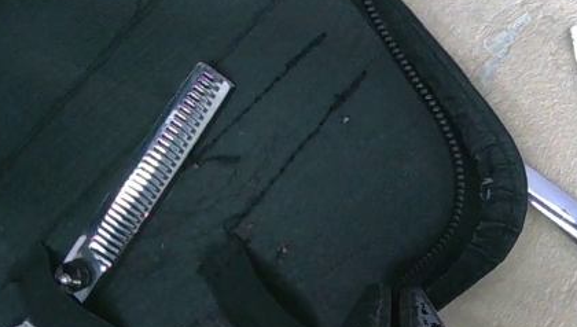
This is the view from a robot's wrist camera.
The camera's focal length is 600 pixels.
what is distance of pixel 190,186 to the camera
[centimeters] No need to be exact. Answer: 17 cm
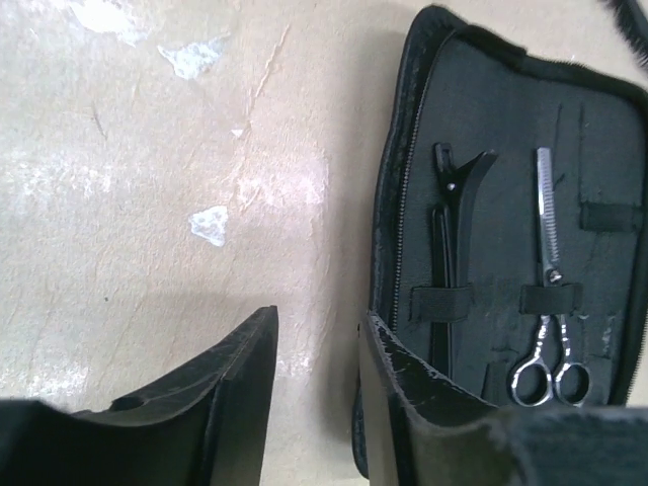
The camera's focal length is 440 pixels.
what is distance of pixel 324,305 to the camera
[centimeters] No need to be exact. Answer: 21 cm
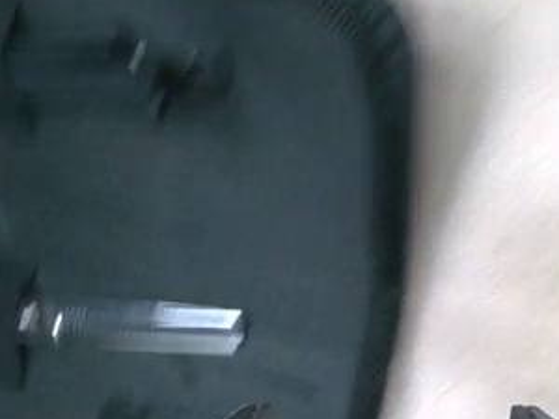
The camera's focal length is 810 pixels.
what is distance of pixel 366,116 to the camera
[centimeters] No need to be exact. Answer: 21 cm
